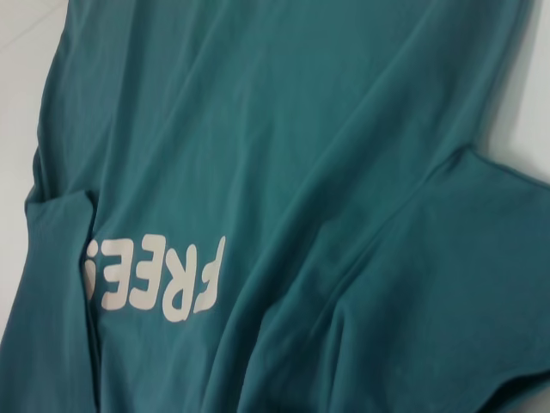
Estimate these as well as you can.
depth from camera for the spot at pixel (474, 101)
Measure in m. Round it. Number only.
0.23
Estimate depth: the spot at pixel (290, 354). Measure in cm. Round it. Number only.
26
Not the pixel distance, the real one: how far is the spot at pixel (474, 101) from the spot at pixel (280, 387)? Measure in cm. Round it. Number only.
16
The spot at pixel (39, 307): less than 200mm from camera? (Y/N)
N
